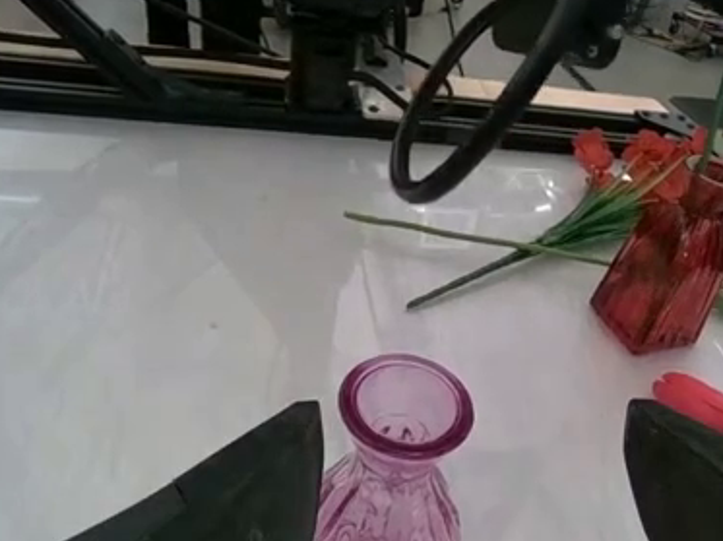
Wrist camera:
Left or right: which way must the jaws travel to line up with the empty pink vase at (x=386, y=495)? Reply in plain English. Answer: left
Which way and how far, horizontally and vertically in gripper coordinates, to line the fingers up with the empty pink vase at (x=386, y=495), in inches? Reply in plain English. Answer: Shift 0.8 in left and 2.2 in down.
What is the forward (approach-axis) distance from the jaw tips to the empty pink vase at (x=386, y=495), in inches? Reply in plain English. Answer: 2.3 in along the approach axis.
